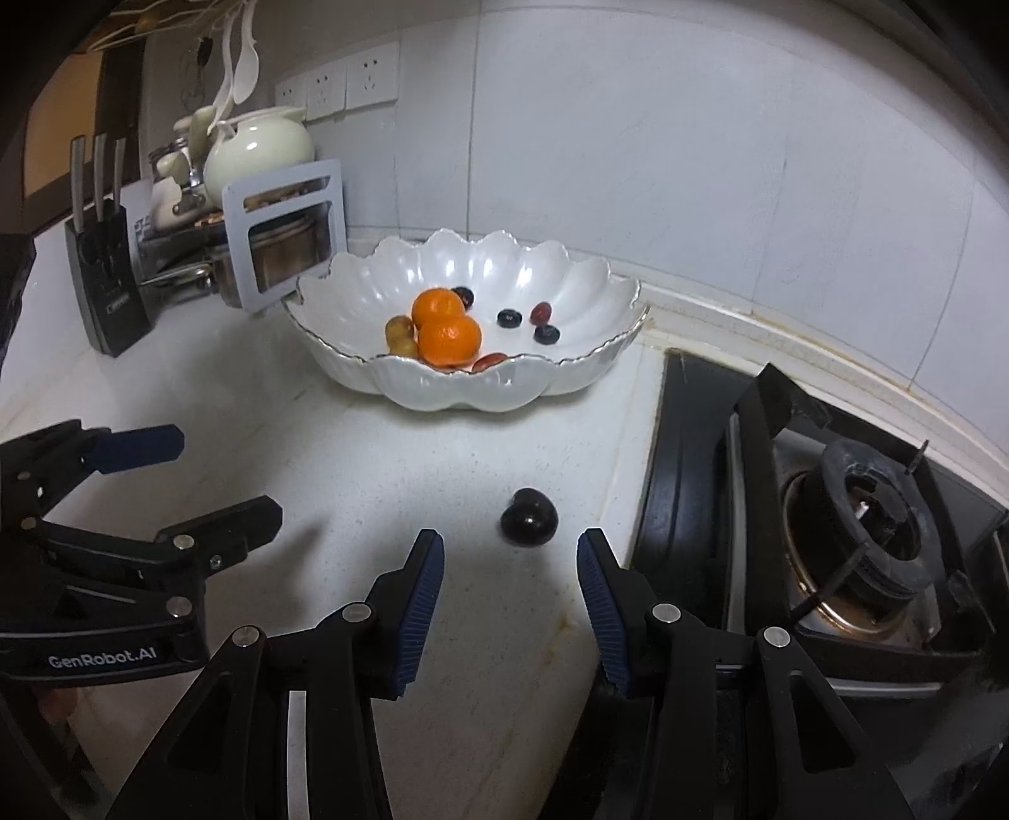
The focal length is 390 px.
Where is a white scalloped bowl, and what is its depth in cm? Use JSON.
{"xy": [442, 394], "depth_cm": 21.0}
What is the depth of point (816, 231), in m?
0.260
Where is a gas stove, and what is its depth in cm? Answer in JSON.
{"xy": [839, 523], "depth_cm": 14.3}
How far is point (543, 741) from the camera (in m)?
0.119
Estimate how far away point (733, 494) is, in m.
0.209
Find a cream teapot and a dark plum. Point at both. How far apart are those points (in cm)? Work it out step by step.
Cream teapot: pixel (259, 151), depth ≈ 29.8 cm
Dark plum: pixel (528, 514), depth ≈ 18.1 cm
Difference in the image plane ≈ 48.6 cm
Depth difference = 29.8 - 18.1 = 11.7 cm
Straight-line distance = √(difference in the image plane² + depth difference²) = √(48.6² + 11.7²) = 50.0 cm
